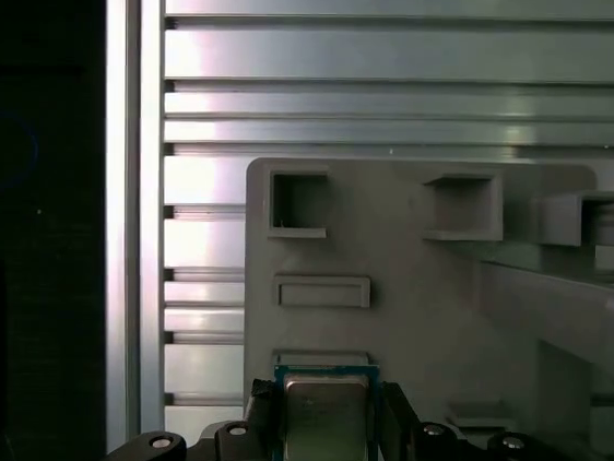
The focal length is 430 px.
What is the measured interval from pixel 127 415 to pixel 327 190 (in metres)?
0.192

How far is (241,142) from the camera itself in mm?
272

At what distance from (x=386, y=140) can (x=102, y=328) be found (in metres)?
1.064

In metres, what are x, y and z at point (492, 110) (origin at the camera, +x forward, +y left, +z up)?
(0.273, -0.117, 0.076)

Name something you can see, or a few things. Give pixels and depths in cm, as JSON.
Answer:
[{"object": "cpu", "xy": [326, 417], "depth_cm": 14.6}, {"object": "shallow rectangular pocket", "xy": [321, 292], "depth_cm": 25.8}, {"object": "grey fixture plate", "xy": [411, 278], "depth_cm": 26.7}]

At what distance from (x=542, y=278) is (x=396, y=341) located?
10.0cm

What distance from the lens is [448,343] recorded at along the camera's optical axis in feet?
0.881

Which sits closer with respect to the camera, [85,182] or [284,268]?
[284,268]

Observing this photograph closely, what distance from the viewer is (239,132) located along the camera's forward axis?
272mm

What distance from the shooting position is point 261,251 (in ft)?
0.871

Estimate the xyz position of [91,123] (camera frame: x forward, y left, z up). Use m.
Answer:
(1.109, 0.562, 0.277)

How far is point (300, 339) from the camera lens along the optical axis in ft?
0.874

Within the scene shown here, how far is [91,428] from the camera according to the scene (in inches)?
44.01

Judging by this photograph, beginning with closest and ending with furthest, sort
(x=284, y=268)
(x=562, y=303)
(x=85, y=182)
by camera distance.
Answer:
(x=562, y=303), (x=284, y=268), (x=85, y=182)

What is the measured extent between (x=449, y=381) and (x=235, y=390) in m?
0.135

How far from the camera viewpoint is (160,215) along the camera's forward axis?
27.2 centimetres

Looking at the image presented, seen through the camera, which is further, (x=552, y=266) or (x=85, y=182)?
(x=85, y=182)

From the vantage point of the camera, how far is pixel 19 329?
1112 millimetres
